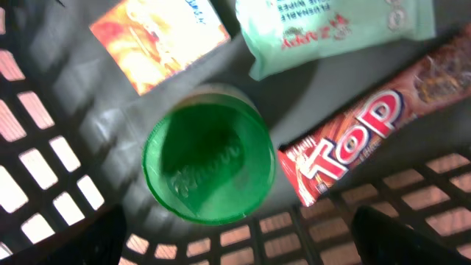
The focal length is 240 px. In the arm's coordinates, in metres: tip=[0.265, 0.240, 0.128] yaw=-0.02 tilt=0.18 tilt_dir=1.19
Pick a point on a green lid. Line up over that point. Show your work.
Green lid: at (208, 160)
Going straight down, the gripper lands at: (232, 185)
Gap right in the picture ≈ -0.011 m
Gap up in the picture ≈ 0.013 m
Picture right, in the arm's axes = (cos(yaw), sin(yaw)) = (cos(-0.02), sin(-0.02)) = (1.000, -0.020)
Picture up, in the arm's axes = (-sin(yaw), cos(yaw)) = (0.020, 1.000)
Move = gap right * picture right + gap up * picture up = -0.011 * (1.000, -0.020) + 0.013 * (0.020, 1.000) = (-0.011, 0.013) m
New position = tip + move = (0.265, 0.240) + (-0.011, 0.013) = (0.254, 0.253) m
Distance to move = sqrt((-0.011)^2 + 0.013^2) = 0.017 m
Lined up before moving (within 0.02 m)? 0.017 < 0.02, so yes
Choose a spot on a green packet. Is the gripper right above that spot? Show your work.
Green packet: at (298, 32)
Going straight down, the gripper lands at: (232, 185)
Gap right in the picture ≈ 0.045 m
Gap up in the picture ≈ 0.078 m
Picture right, in the arm's axes = (cos(yaw), sin(yaw)) = (cos(-0.02), sin(-0.02)) = (1.000, -0.020)
Picture up, in the arm's axes = (-sin(yaw), cos(yaw)) = (0.020, 1.000)
Move = gap right * picture right + gap up * picture up = 0.045 * (1.000, -0.020) + 0.078 * (0.020, 1.000) = (0.047, 0.077) m
New position = tip + move = (0.265, 0.240) + (0.047, 0.077) = (0.312, 0.317) m
Distance to move = sqrt(0.047^2 + 0.077^2) = 0.090 m
Lined up (within 0.02 m)? 0.090 >= 0.02, so no
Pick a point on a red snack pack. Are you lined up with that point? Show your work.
Red snack pack: at (432, 85)
Going straight down, the gripper lands at: (232, 185)
Gap right in the picture ≈ 0.149 m
Gap up in the picture ≈ 0.044 m
Picture right, in the arm's axes = (cos(yaw), sin(yaw)) = (cos(-0.02), sin(-0.02)) = (1.000, -0.020)
Picture up, in the arm's axes = (-sin(yaw), cos(yaw)) = (0.020, 1.000)
Move = gap right * picture right + gap up * picture up = 0.149 * (1.000, -0.020) + 0.044 * (0.020, 1.000) = (0.150, 0.041) m
New position = tip + move = (0.265, 0.240) + (0.150, 0.041) = (0.415, 0.281) m
Distance to move = sqrt(0.150^2 + 0.041^2) = 0.156 m
Lined up (within 0.02 m)? 0.156 >= 0.02, so no
